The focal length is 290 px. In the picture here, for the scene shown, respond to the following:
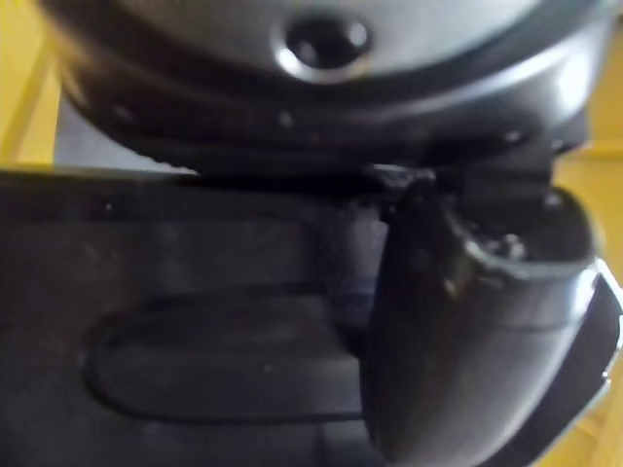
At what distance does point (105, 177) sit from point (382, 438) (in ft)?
0.316

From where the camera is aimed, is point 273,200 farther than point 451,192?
Yes

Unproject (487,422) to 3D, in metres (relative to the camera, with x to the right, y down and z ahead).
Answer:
(0.035, 0.037, 0.062)

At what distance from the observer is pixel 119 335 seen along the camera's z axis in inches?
3.05

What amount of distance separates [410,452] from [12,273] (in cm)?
10.9

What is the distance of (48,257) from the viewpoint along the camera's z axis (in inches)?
2.80

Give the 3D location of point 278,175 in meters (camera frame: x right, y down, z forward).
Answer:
(-0.010, -0.017, 0.067)

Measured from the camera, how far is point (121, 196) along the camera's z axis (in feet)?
0.231

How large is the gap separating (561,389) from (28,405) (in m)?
0.171

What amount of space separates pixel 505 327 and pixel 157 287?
3.10 inches

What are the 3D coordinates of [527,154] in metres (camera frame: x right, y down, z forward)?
(0.034, -0.016, 0.049)

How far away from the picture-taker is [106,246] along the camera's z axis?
0.072 metres

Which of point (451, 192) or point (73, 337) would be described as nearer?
point (451, 192)

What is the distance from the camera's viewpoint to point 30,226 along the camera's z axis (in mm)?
69

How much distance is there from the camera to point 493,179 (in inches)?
2.02

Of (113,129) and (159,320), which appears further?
(159,320)

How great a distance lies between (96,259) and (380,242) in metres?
0.072

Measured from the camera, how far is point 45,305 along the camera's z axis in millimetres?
73

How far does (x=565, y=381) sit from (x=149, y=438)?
0.487ft

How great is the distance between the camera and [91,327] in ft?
0.250

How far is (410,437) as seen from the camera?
70 millimetres
